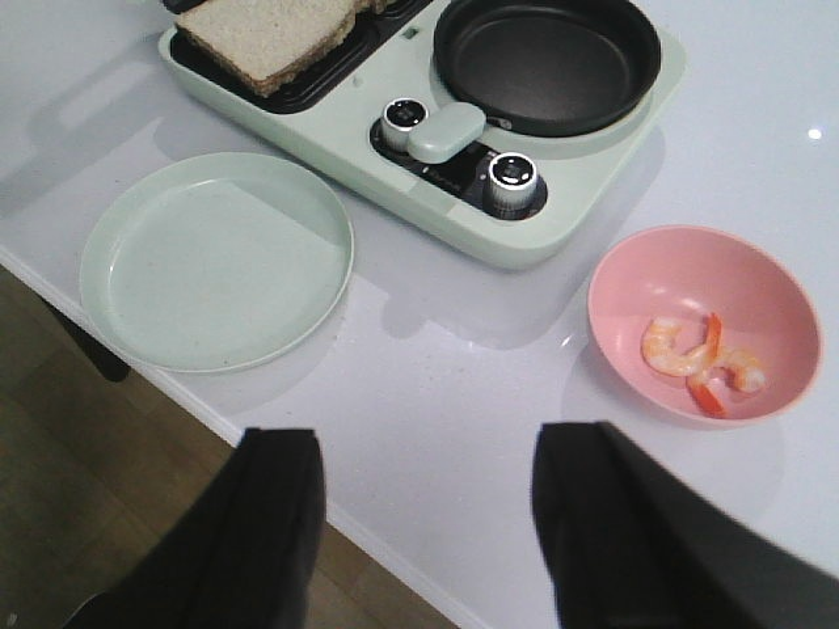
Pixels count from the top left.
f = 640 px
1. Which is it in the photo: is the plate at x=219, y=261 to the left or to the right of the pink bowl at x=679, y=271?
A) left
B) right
A
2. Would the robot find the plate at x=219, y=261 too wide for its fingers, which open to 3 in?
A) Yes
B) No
A
